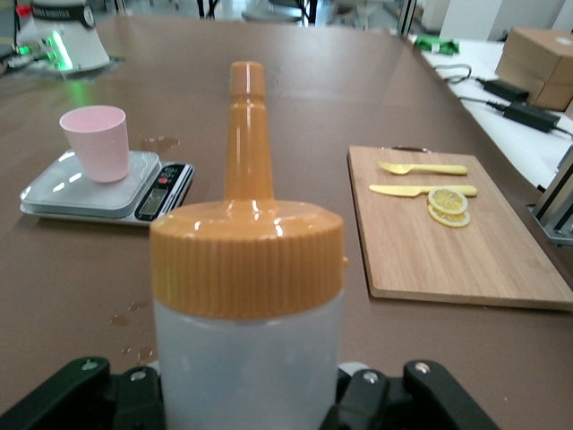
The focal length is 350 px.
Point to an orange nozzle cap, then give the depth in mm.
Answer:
[246, 296], 82 mm

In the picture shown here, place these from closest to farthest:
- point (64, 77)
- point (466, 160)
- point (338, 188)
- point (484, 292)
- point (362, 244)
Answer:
point (484, 292) → point (362, 244) → point (338, 188) → point (466, 160) → point (64, 77)

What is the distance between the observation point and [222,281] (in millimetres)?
81

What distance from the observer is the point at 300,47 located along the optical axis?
1.187 m

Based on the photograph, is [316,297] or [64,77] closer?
[316,297]

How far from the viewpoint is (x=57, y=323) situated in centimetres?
35.4

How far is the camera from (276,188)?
1.825ft

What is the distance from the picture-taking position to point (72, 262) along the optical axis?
417mm

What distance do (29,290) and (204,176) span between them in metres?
0.281

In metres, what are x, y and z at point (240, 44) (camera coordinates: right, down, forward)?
(-0.166, -0.588, 1.175)

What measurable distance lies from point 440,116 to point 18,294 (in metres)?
0.848

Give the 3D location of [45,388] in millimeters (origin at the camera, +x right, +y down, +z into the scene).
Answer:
(-65, 46, 91)

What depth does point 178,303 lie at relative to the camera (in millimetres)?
86

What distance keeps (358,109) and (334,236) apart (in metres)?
0.777

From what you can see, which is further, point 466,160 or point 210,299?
point 466,160

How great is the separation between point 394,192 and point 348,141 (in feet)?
0.639

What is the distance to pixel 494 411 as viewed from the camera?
1.026 ft

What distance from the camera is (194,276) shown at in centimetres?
8.2
